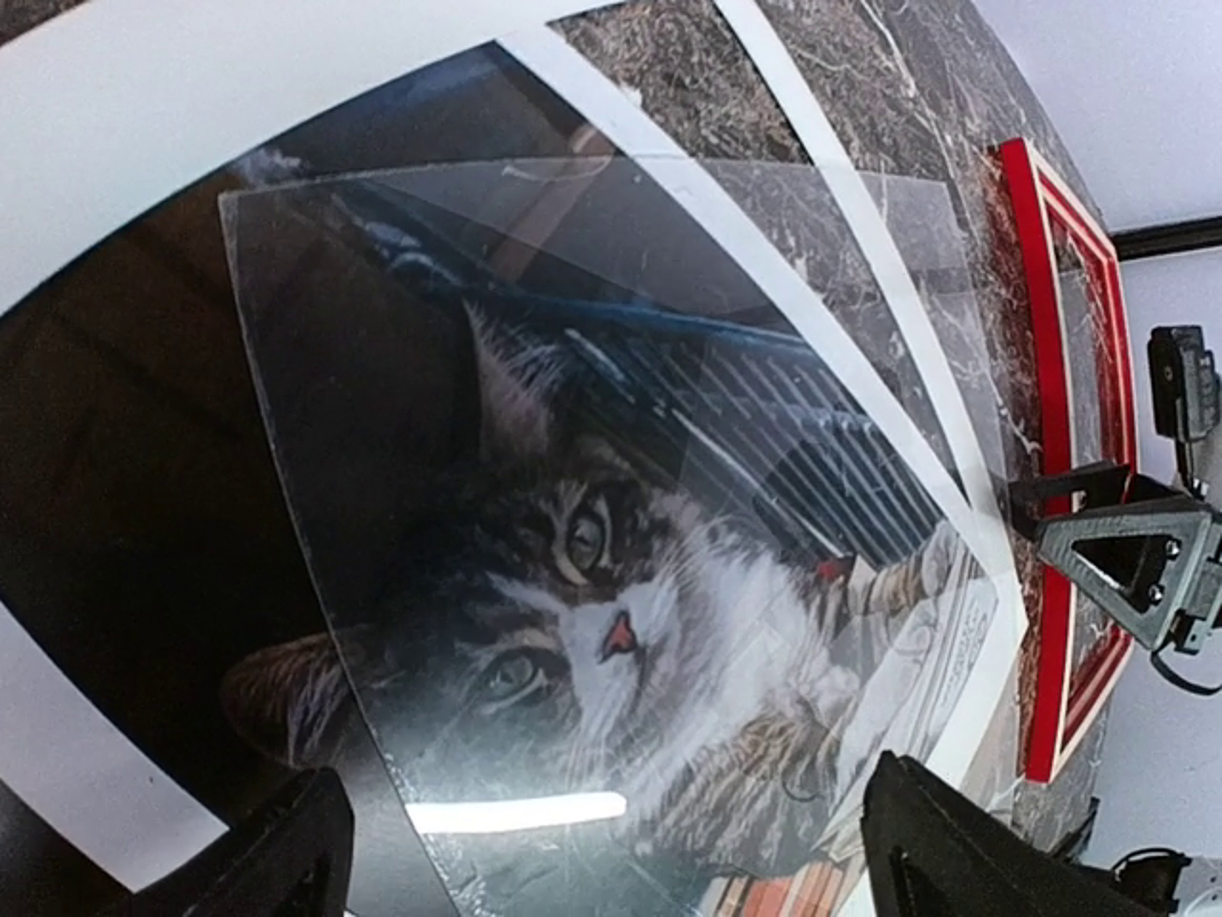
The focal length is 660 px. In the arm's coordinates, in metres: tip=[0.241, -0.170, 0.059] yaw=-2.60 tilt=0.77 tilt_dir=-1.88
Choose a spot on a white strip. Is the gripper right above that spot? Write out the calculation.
White strip: pixel (128, 96)
Where the gripper would land: (485, 731)
Offset right in the picture ≈ -0.078 m
Offset up in the picture ≈ 0.124 m
Picture right, in the arm's axes = (cos(yaw), sin(yaw)) = (cos(-2.60), sin(-2.60)) = (-0.857, -0.516)
Picture up, in the arm's axes = (-sin(yaw), cos(yaw)) = (0.516, -0.857)
Move = offset right * picture right + offset up * picture up = -0.078 * (-0.857, -0.516) + 0.124 * (0.516, -0.857) = (0.131, -0.066) m
Goal = tip + move = (0.241, -0.170) + (0.131, -0.066) = (0.372, -0.236) m
Distance to move = sqrt(0.131^2 + (-0.066)^2) = 0.147 m
Lined up (within 0.02 m)? 0.147 >= 0.02, so no
